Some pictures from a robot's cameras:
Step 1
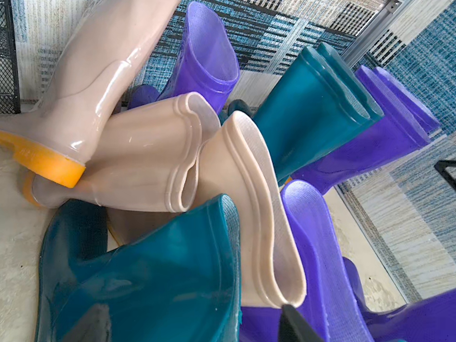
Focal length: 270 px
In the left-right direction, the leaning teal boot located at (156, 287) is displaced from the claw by 3.4cm left.
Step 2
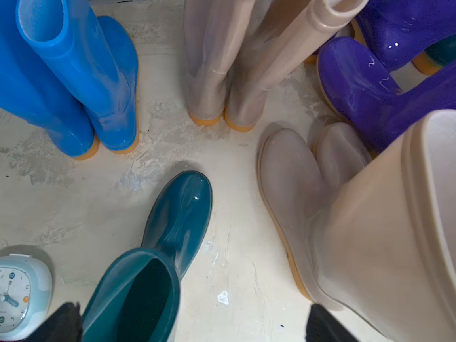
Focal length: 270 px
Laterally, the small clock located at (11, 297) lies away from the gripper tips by 24.5cm left.
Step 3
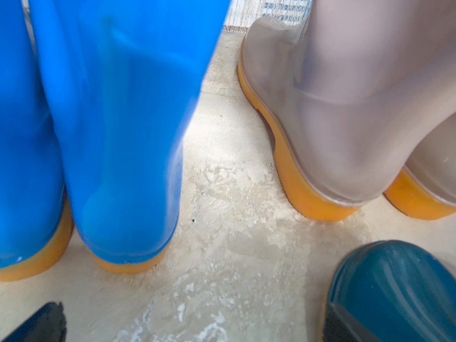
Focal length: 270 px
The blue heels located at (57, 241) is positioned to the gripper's left.
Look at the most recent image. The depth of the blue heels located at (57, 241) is 15.9cm.
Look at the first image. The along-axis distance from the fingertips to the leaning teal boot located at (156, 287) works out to 10.4cm.
